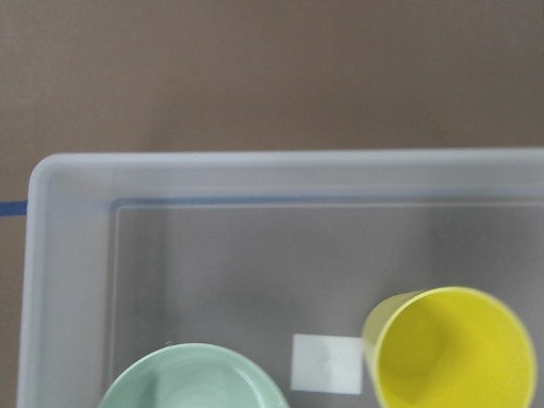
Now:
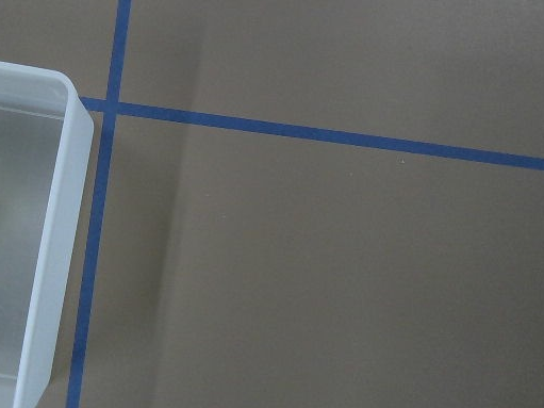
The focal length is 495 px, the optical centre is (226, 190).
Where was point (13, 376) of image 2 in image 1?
out of view
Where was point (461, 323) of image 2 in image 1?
out of view
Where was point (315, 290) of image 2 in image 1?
out of view
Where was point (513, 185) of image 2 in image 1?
out of view
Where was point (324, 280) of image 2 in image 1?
out of view
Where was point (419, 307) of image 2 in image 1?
out of view
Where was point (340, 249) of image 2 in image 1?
out of view
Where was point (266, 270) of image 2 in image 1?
out of view
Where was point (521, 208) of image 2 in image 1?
out of view
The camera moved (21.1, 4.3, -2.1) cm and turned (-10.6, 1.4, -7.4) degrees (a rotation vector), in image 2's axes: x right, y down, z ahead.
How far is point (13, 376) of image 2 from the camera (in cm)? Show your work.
Match in image 1: out of view, so can't triangulate
Estimated depth ≈ 38.9 cm
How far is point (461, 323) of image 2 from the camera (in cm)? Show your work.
Match in image 1: out of view, so can't triangulate
Estimated depth ≈ 41.0 cm
